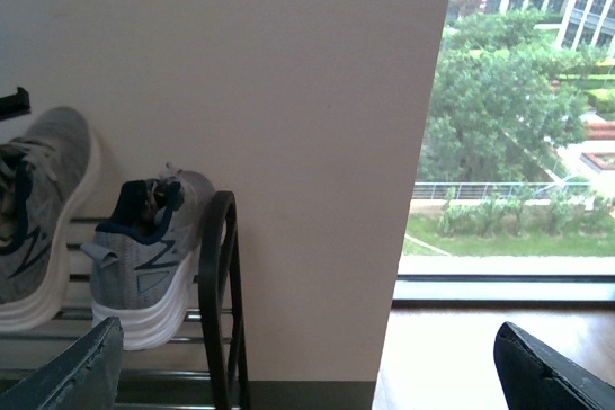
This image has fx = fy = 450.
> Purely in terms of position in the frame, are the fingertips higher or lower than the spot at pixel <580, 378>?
Higher.
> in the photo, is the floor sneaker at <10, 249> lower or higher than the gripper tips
Higher.
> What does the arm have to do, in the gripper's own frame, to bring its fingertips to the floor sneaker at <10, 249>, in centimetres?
left 23.1 / down 13.2 / forward 24.3
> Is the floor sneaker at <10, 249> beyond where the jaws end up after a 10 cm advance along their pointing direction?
Yes.
